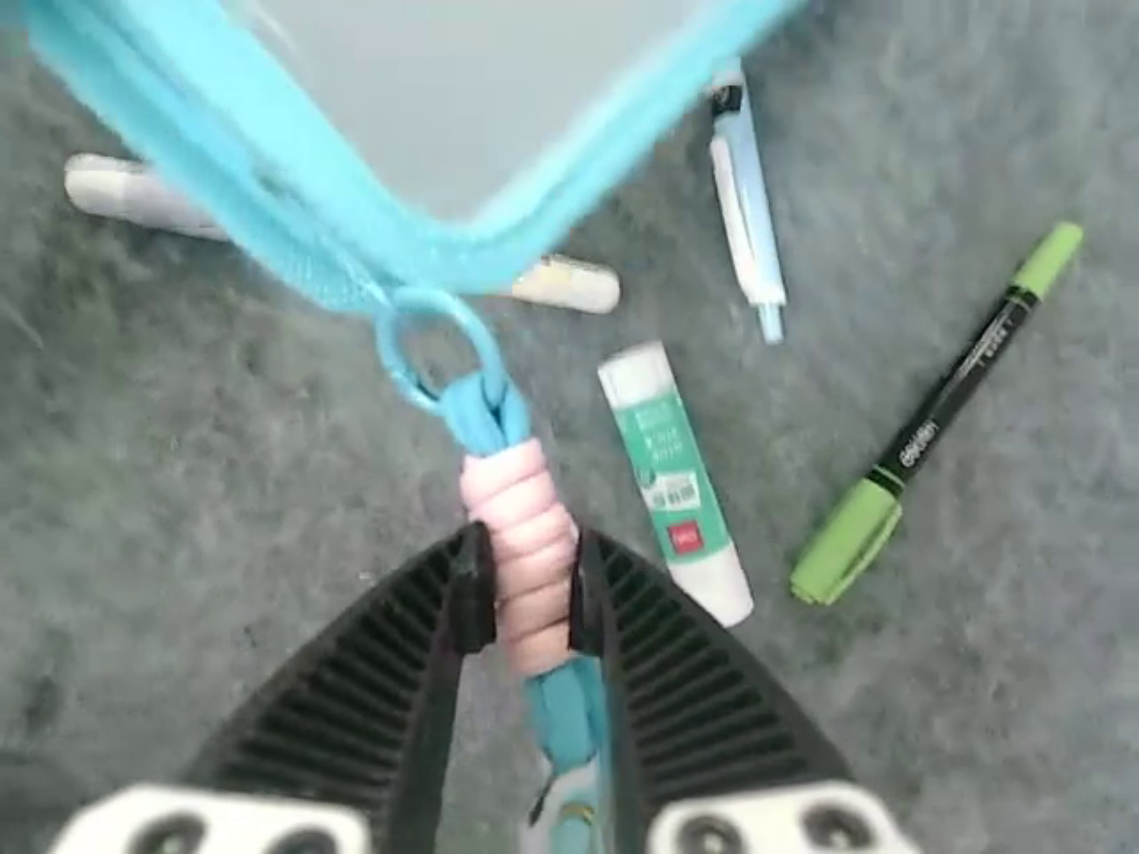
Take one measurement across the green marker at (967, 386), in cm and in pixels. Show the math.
Real size ≈ 14.5 cm
Opposite edges: (803, 600), (1083, 236)
Apparent size = √((1083 − 803)² + (600 − 236)²) = 459 px
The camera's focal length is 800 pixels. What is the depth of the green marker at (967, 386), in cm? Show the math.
Depth = focal length × real size ÷ apparent size = 800 × 14.5 ÷ 459 = 25.3 cm
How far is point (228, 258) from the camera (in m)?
0.214
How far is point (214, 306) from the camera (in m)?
0.214
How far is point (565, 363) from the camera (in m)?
0.232
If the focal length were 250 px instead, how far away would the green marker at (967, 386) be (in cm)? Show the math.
Depth = focal length × real size ÷ apparent size = 250 × 14.5 ÷ 459 = 7.9 cm
